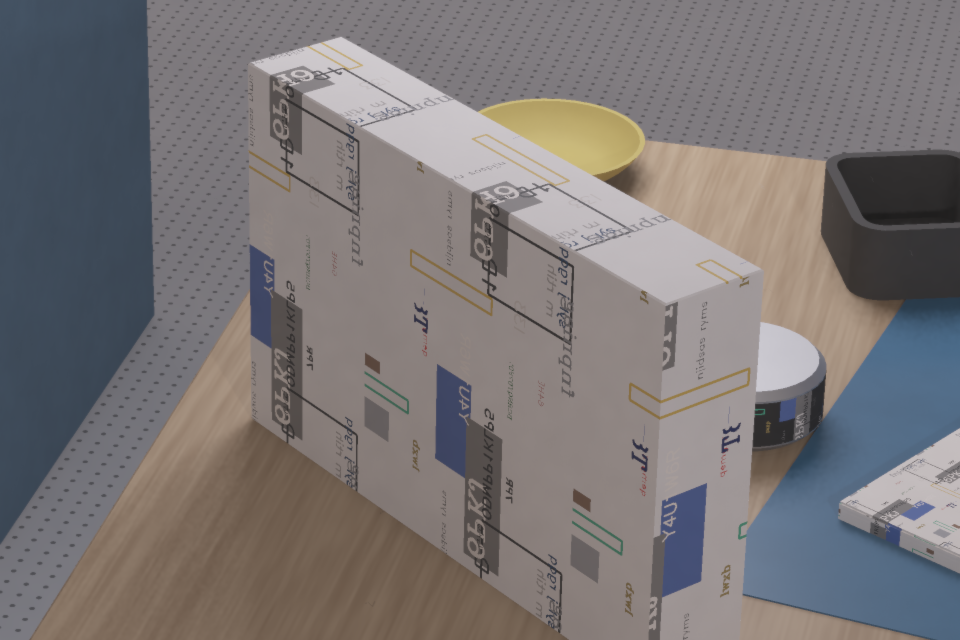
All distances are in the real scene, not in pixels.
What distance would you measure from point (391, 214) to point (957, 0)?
3.166 metres

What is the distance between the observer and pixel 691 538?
1.592 m

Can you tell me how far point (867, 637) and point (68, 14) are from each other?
195.1 cm

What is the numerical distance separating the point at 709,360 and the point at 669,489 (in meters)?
0.062

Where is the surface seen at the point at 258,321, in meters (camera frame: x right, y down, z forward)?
(-0.112, 0.001, 1.797)

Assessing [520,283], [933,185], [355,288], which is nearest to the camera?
[520,283]

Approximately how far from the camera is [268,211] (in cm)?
176.0

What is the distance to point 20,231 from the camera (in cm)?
340.6

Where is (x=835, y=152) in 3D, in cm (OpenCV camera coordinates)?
(43.1, -20.3, 431.2)

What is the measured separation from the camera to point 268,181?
175.2 centimetres

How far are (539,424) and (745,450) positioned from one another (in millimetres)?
97

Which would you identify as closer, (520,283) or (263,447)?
(520,283)

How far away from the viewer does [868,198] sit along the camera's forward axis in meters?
2.036

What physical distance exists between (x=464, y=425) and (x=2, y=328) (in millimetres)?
1775

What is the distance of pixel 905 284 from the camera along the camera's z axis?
195.8 centimetres

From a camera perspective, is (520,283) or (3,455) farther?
(3,455)

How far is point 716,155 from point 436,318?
1.627ft

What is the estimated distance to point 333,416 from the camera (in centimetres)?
176.5

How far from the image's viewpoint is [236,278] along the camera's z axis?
3.983 metres

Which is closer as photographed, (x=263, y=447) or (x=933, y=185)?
(x=263, y=447)

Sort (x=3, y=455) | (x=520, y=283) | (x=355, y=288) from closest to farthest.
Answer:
(x=520, y=283), (x=355, y=288), (x=3, y=455)

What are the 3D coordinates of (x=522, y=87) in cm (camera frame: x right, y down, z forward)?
(5.3, -29.2, 446.1)

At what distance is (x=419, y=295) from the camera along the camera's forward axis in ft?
5.487
